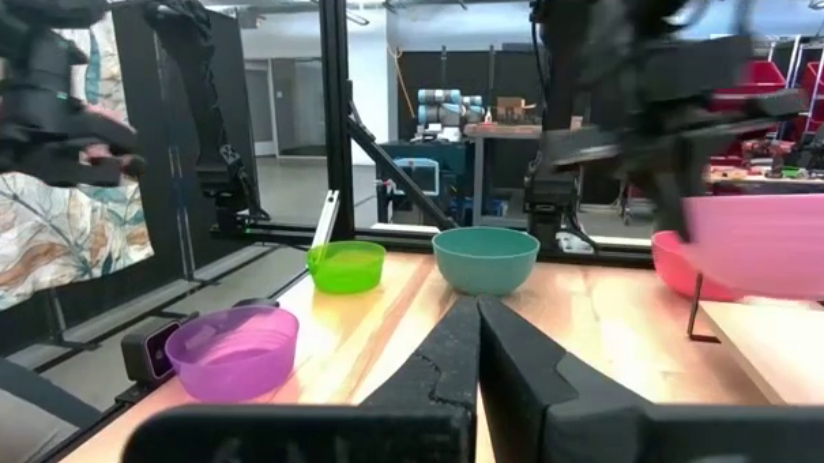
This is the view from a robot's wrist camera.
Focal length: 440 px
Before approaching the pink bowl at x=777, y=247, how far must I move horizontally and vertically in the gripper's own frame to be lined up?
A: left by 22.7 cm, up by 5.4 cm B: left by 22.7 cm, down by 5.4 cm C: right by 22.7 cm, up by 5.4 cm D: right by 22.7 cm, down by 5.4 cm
D: right by 22.7 cm, down by 5.4 cm
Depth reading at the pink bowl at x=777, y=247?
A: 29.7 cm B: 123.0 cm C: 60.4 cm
A: 29.7 cm
